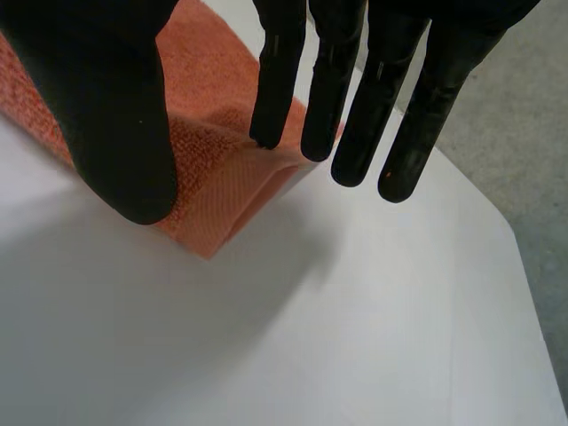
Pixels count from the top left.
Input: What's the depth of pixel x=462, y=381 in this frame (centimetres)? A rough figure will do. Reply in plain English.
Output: In camera coordinates, pixel x=462, y=381 has a depth of 22 centimetres.
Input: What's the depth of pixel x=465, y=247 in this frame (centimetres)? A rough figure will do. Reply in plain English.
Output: In camera coordinates, pixel x=465, y=247 has a depth of 35 centimetres.
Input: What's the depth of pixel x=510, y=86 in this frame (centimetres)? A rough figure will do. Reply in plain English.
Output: In camera coordinates, pixel x=510, y=86 has a depth of 52 centimetres.
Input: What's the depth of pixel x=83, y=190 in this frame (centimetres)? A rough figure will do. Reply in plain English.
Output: In camera coordinates, pixel x=83, y=190 has a depth of 13 centimetres.
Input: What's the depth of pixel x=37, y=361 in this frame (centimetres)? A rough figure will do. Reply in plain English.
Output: In camera coordinates, pixel x=37, y=361 has a depth of 10 centimetres.
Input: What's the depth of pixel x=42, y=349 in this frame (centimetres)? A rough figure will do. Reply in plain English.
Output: In camera coordinates, pixel x=42, y=349 has a depth of 10 centimetres.
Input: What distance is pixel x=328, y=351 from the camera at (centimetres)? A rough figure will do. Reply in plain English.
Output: The distance from the camera to pixel x=328, y=351 is 16 centimetres.
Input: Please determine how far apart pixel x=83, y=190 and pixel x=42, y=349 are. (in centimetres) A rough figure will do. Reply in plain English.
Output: The distance from pixel x=83, y=190 to pixel x=42, y=349 is 6 centimetres.
